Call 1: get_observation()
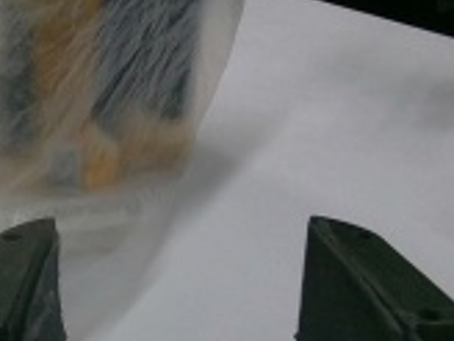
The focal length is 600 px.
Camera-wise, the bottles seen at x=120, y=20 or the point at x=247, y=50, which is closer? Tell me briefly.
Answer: The bottles seen at x=120, y=20, by the look of it.
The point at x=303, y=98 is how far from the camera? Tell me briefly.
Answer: It's roughly 42.1 centimeters from the lens.
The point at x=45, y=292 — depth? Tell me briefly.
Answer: Estimated at 8.4 centimeters.
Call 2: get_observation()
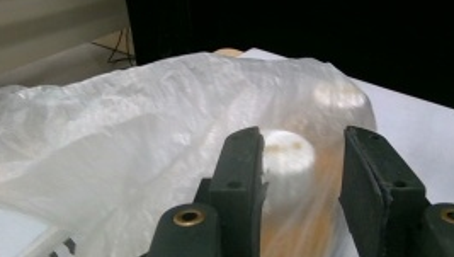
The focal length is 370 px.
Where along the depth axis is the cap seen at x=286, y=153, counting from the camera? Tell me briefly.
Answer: I'd estimate 13.7 centimeters.
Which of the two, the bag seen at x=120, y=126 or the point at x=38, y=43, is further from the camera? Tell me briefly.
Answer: That's the point at x=38, y=43.
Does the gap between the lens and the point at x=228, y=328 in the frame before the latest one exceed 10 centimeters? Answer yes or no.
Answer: yes
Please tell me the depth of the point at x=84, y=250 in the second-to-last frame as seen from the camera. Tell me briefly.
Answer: That's 25.0 centimeters.
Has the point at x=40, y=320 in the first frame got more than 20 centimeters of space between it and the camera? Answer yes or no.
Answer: no
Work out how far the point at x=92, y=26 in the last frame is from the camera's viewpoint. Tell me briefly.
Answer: Depth: 170.6 centimeters.
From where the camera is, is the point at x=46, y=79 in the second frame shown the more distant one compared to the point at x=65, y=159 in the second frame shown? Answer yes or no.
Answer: yes
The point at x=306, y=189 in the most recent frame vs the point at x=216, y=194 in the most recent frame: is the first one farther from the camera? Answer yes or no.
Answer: yes
